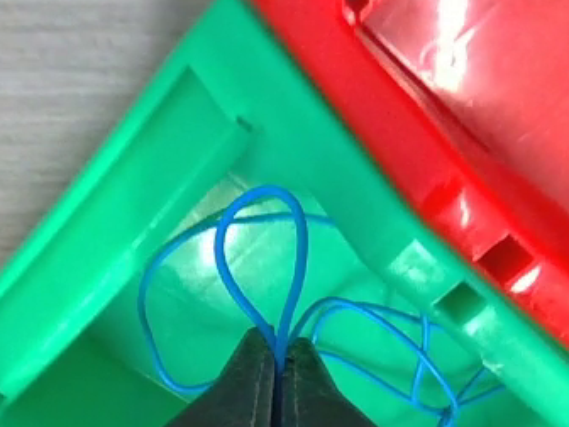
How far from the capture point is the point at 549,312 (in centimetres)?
10.9

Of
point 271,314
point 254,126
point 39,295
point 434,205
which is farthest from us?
point 271,314

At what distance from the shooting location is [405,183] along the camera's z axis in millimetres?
103

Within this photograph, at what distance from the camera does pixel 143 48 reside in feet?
0.551

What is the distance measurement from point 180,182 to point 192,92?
18 millimetres

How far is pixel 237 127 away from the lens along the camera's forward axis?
5.05 inches

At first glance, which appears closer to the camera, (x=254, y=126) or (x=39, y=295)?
(x=254, y=126)

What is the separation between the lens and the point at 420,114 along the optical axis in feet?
0.352

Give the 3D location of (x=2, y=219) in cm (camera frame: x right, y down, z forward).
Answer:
(-7.9, 0.2, 18.6)

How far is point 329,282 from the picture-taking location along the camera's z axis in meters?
0.194

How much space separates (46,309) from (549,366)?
0.107m

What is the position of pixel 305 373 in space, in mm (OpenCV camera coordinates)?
(4, 28, 114)

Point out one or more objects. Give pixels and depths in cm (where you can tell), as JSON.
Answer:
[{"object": "thin blue cable", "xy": [222, 256]}, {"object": "green bin", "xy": [85, 302], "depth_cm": 14.5}, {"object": "red bin", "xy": [559, 83], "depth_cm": 17.3}]

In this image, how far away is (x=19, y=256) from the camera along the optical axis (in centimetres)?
15.4

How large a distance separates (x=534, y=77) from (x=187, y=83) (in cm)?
9.2

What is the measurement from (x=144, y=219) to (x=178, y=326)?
0.071 m

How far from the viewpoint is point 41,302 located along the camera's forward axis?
0.493ft

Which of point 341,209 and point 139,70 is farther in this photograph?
point 139,70
